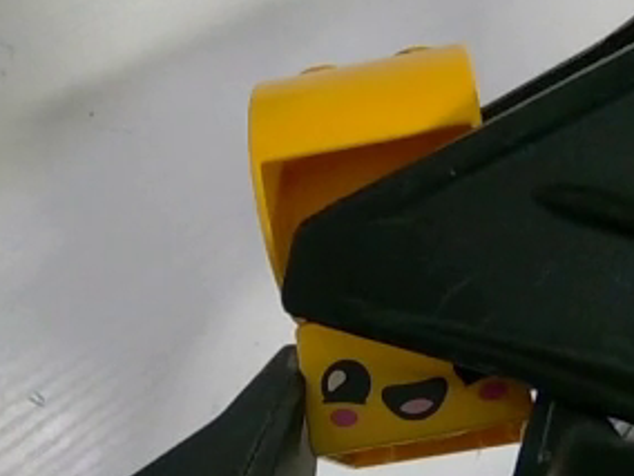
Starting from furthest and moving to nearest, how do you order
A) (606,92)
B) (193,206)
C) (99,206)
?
(193,206), (99,206), (606,92)

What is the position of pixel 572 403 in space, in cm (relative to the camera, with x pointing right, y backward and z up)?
(3.2, -10.7, -2.1)

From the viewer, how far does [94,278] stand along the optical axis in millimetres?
234

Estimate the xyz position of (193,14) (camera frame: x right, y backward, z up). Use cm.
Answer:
(-3.5, -25.6, 6.3)

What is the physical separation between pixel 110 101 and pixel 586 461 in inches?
8.40

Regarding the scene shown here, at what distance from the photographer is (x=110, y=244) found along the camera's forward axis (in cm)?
23.8

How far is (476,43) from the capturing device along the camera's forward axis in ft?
1.143

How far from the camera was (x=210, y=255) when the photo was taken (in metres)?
0.260

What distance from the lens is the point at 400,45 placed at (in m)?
0.316

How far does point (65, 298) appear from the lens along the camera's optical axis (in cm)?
22.9

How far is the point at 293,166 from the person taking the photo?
0.402ft

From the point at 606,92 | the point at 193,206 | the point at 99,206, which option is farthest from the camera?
the point at 193,206

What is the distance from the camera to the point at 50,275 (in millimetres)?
226

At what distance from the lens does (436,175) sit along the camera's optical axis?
10.8 centimetres

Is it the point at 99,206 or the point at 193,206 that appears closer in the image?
the point at 99,206

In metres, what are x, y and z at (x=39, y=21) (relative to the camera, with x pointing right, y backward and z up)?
(-0.068, -0.224, 0.053)

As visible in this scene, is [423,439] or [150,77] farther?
[150,77]

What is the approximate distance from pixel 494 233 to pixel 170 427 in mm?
166

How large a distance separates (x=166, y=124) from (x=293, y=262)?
14.6cm

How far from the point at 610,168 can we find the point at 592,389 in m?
0.027

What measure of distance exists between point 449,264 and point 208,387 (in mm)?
164

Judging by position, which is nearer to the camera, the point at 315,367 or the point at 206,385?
the point at 315,367

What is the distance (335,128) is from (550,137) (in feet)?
0.098
